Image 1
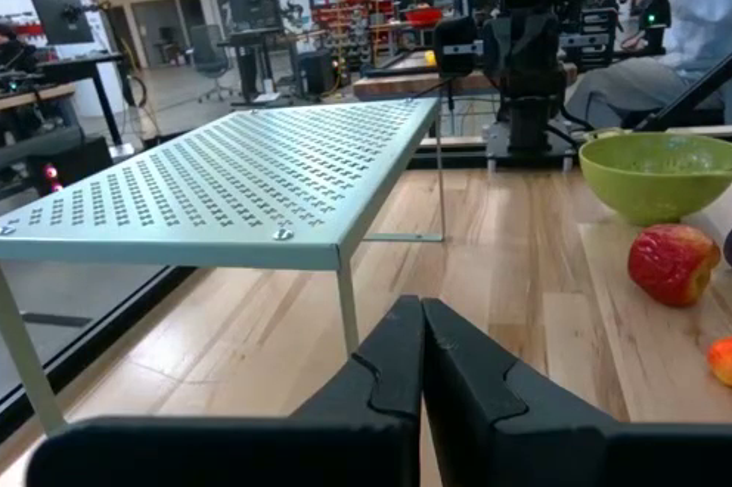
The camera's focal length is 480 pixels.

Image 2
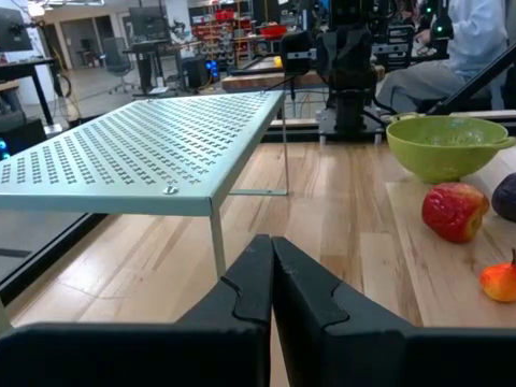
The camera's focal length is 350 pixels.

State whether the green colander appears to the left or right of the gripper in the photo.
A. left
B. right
B
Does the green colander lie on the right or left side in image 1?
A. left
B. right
B
